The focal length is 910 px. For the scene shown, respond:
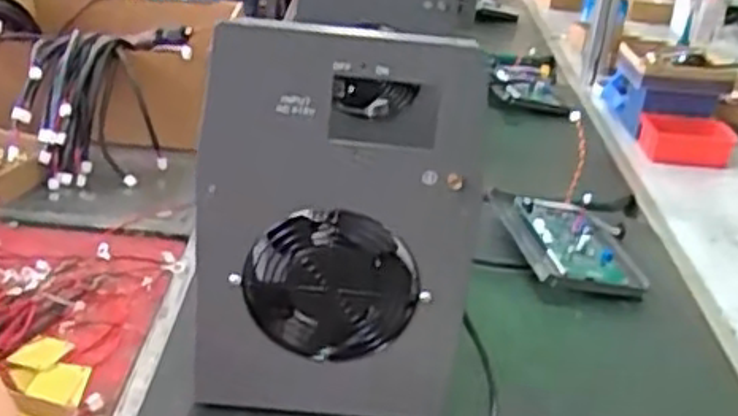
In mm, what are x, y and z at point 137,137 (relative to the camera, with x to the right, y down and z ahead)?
(-338, -103, 1341)

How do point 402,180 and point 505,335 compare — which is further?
point 505,335

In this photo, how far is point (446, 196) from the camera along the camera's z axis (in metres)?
0.75

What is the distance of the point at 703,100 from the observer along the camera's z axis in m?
1.60

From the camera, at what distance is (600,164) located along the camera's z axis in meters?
1.45

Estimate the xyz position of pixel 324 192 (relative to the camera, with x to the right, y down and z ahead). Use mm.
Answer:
(-37, -12, 758)

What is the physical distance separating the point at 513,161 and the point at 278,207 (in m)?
0.99

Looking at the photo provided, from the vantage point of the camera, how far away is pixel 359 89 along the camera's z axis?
1.42 m

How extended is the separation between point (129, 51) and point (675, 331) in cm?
81.7

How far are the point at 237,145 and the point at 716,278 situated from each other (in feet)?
2.54

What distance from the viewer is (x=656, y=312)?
1.08 meters

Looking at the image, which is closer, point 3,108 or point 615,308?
point 615,308

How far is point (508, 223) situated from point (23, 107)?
26.92 inches

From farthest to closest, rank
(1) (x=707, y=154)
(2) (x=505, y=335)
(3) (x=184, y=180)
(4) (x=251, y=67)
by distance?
(1) (x=707, y=154), (3) (x=184, y=180), (2) (x=505, y=335), (4) (x=251, y=67)

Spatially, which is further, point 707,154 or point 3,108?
point 707,154

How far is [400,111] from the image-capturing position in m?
1.47

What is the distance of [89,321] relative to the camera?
1000 millimetres

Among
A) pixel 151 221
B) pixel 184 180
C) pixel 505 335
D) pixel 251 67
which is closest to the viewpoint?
pixel 251 67

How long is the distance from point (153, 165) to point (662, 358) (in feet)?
2.51

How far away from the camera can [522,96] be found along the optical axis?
1762 millimetres

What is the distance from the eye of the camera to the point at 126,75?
131.8 centimetres

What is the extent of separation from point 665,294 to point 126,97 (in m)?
0.79

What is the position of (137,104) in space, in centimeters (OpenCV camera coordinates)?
(-33.4, -15.0, 132.7)
